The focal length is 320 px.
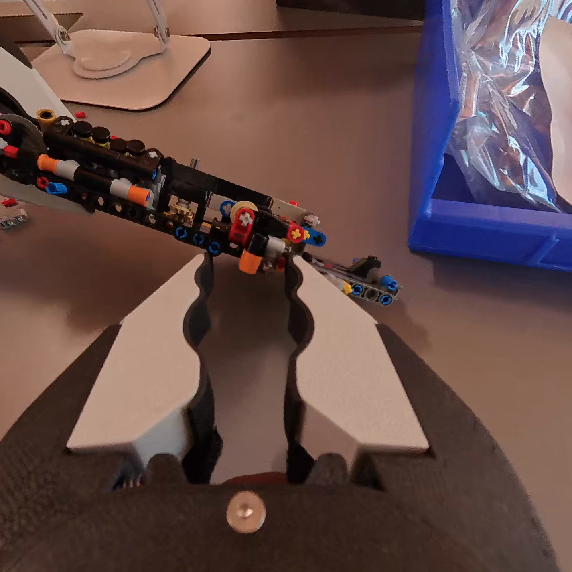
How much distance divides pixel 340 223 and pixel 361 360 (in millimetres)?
178

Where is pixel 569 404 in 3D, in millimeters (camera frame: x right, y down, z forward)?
(142, 61, 183)

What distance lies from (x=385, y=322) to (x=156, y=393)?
162 millimetres

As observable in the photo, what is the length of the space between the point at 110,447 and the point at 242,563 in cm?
3.2

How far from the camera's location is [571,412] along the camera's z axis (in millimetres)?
181

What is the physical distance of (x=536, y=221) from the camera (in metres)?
0.178

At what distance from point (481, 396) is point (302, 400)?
15.2 cm

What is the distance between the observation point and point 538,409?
181 mm

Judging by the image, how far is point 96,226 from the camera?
24.6cm

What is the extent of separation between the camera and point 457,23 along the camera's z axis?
226mm

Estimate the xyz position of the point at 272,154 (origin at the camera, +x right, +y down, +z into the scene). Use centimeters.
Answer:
(-1.6, -11.8, 29.2)

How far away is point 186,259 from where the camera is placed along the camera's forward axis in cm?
23.0

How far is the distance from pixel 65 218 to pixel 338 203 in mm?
225

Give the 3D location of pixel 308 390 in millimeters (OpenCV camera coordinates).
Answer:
(4, 24, 74)

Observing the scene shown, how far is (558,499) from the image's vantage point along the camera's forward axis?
160 millimetres

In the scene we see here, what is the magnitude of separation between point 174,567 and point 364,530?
0.090 ft

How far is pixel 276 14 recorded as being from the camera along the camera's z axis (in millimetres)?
453

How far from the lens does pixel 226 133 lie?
1.016 feet
